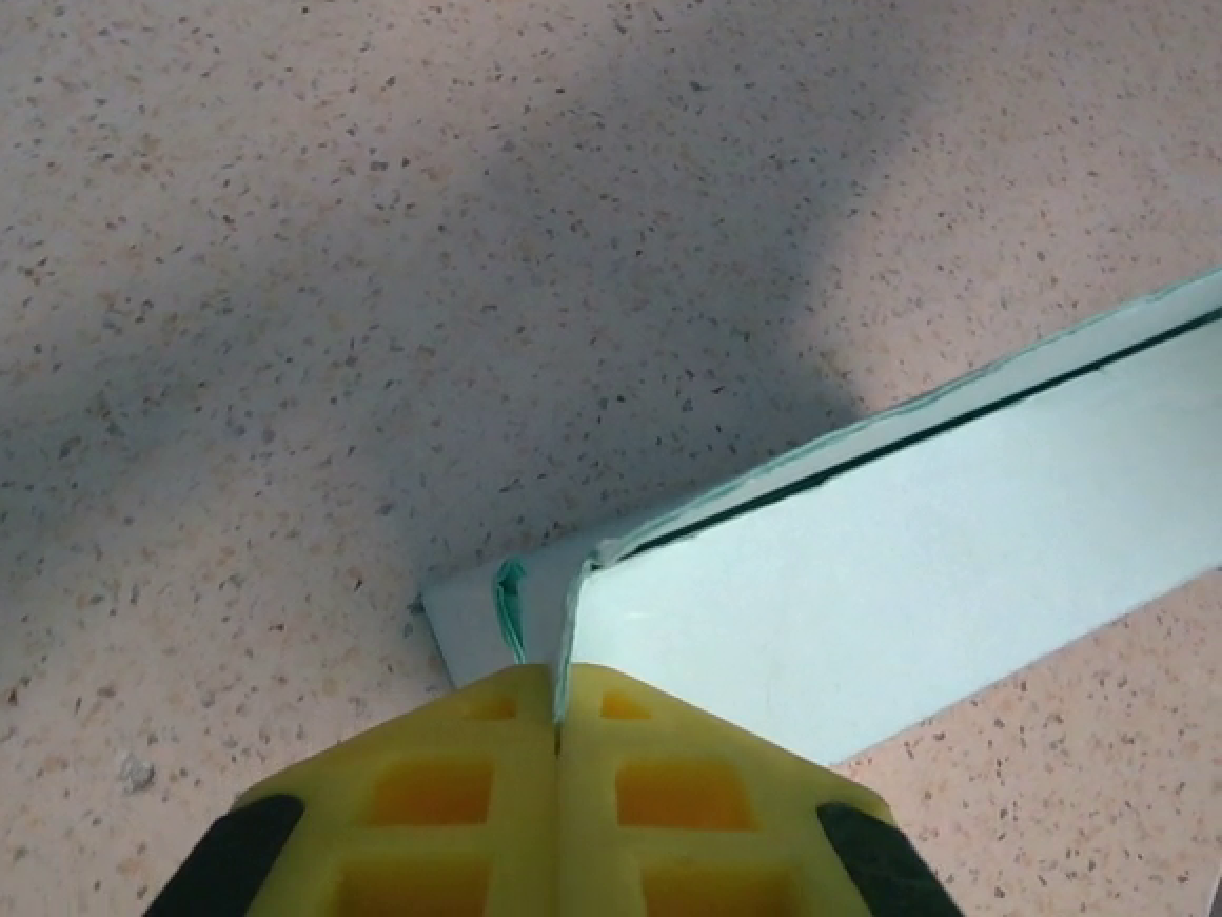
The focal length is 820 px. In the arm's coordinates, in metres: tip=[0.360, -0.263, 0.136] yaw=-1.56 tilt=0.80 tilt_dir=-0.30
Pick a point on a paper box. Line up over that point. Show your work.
Paper box: at (877, 574)
Spot straight below the gripper: (418, 674)
Error right in the picture: about 0.050 m
Error up in the picture: about 0.017 m
Picture right, in the arm's axes = (cos(yaw), sin(yaw)) = (cos(-1.56), sin(-1.56)) = (0.011, -1.000)
Picture up, in the arm's axes = (-sin(yaw), cos(yaw)) = (1.000, 0.011)
Move = error right * picture right + error up * picture up = 0.050 * (0.011, -1.000) + 0.017 * (1.000, 0.011) = (0.018, -0.050) m
New position = tip + move = (0.360, -0.263) + (0.018, -0.050) = (0.378, -0.313) m
Distance to move = sqrt(0.018^2 + (-0.050)^2) = 0.053 m
Lined up already (within 0.02 m)? 0.053 >= 0.02, so no
